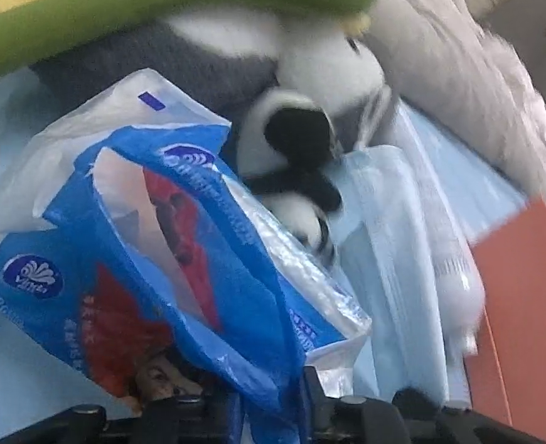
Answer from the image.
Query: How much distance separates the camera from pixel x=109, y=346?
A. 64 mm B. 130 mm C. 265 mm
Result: B. 130 mm
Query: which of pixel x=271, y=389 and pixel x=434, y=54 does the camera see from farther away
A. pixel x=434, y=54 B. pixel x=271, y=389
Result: A. pixel x=434, y=54
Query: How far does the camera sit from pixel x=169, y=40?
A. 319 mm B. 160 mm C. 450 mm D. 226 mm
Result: D. 226 mm
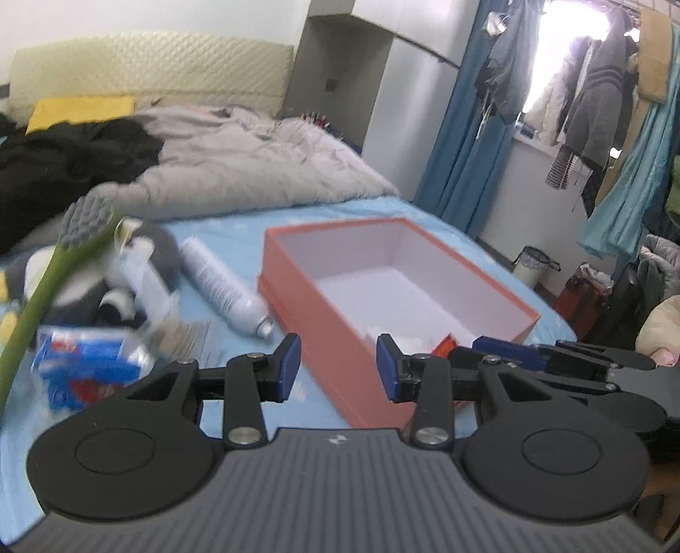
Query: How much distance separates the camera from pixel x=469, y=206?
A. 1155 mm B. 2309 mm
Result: B. 2309 mm
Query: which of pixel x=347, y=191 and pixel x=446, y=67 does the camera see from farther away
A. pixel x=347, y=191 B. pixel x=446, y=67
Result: B. pixel x=446, y=67
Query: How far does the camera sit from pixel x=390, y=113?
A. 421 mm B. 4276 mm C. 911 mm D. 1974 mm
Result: D. 1974 mm
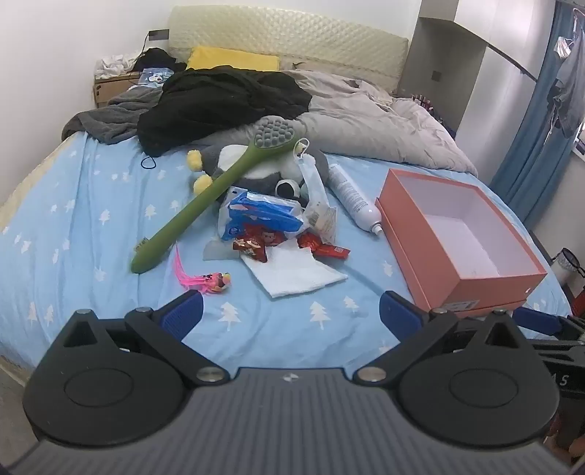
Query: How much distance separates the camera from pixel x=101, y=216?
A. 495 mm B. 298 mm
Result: A. 495 mm
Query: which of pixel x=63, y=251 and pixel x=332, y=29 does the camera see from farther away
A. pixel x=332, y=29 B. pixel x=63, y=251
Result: A. pixel x=332, y=29
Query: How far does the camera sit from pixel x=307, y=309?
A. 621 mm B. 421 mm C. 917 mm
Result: B. 421 mm
